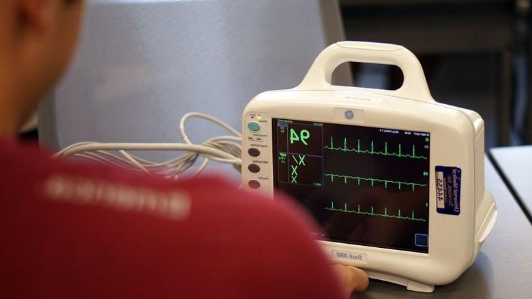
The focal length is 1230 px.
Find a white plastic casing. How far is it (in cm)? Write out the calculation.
Location: (393, 115)
Edge pixels: (305, 76), (479, 248)
Apparent size = √((479 − 305)² + (248 − 76)²) = 245 px
True size ≈ 26.3 cm
Distance from the camera = focal length × true size / apparent size = 1230 × 26.3 / 245 = 132.0 cm
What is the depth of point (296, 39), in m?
1.82
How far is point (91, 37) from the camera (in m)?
1.72
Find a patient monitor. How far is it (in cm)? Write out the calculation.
Location: (375, 168)
Edge pixels: (273, 90), (479, 248)
Apparent size = √((479 − 273)² + (248 − 90)²) = 260 px
True size ≈ 28.1 cm
Distance from the camera = focal length × true size / apparent size = 1230 × 28.1 / 260 = 132.9 cm
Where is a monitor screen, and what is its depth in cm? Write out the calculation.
Location: (357, 181)
Edge pixels: (273, 139), (427, 216)
Apparent size = √((427 − 273)² + (216 − 139)²) = 172 px
True size ≈ 18.7 cm
Distance from the camera = focal length × true size / apparent size = 1230 × 18.7 / 172 = 133.7 cm
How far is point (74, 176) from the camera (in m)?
0.85
